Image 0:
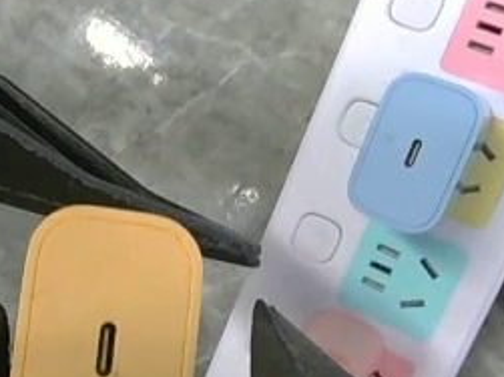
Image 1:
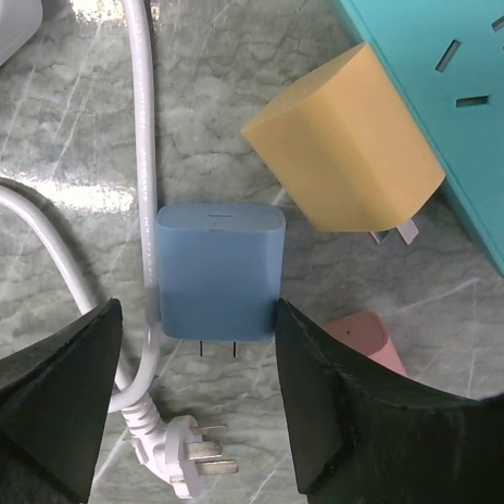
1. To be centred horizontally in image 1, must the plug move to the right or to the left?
right
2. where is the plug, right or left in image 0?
right
